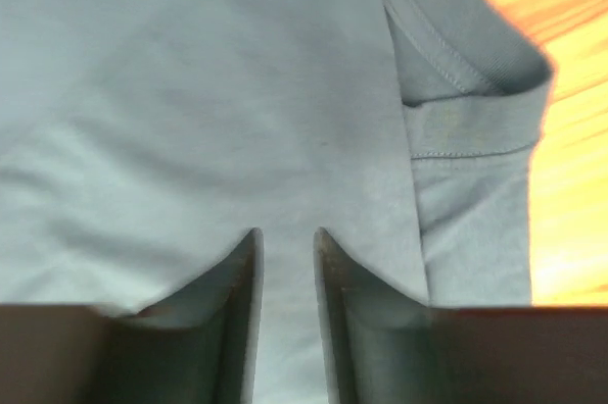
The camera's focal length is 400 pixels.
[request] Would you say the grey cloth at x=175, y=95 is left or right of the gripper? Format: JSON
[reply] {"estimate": "left"}
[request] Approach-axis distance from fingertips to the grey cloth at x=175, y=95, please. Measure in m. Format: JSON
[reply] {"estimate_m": 0.075}
